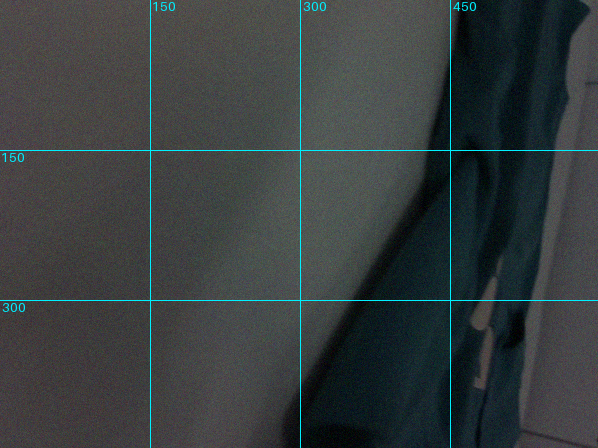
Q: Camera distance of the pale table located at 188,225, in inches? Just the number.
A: 4.4
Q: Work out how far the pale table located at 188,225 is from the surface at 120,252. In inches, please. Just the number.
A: 0.7
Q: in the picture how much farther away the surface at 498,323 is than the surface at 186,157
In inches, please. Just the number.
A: 14.4
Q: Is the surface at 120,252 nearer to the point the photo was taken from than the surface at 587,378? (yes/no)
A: Yes
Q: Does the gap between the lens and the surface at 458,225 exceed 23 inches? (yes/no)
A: No
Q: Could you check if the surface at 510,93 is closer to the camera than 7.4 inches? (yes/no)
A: No
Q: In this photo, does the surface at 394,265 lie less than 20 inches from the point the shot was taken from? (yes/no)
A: Yes
